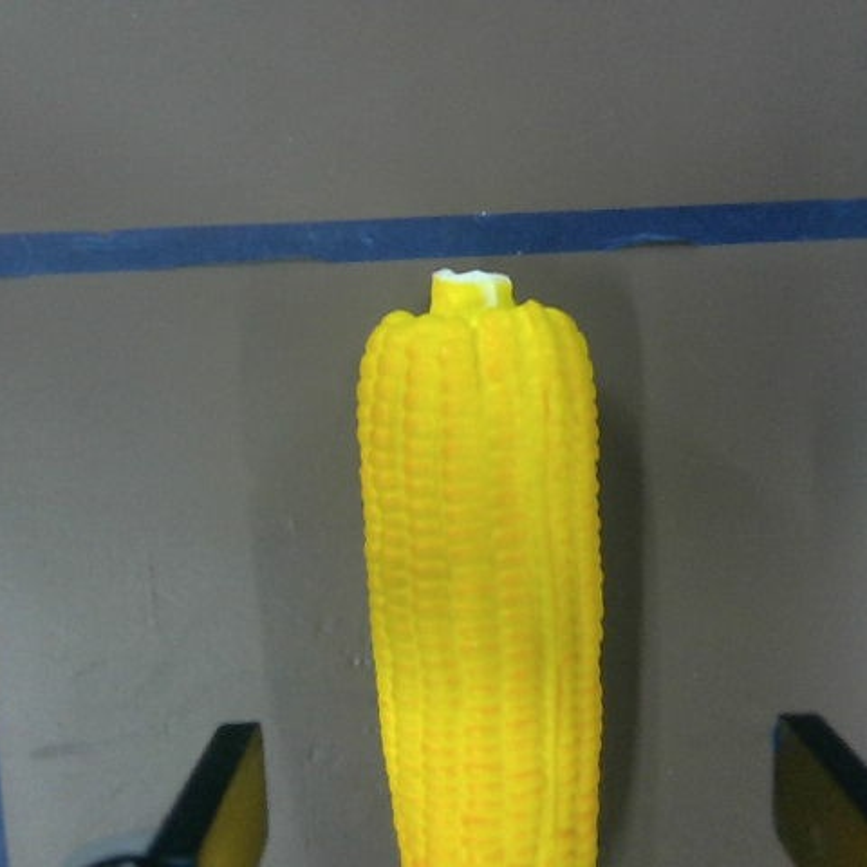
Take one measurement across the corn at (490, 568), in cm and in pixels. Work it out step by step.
True span ≈ 4.7 cm
Endpoints: (369, 572), (598, 566)
Apparent span = √((598 − 369)² + (572 − 566)²) = 229 px
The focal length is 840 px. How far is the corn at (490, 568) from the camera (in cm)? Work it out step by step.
Distance from the camera = focal length × true span / apparent span = 840 × 4.7 / 229 = 17.2 cm
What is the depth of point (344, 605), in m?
0.205
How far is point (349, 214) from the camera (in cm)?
19.8
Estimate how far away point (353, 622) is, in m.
0.205
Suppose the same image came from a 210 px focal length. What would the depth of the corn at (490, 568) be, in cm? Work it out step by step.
Distance from the camera = focal length × true span / apparent span = 210 × 4.7 / 229 = 4.3 cm
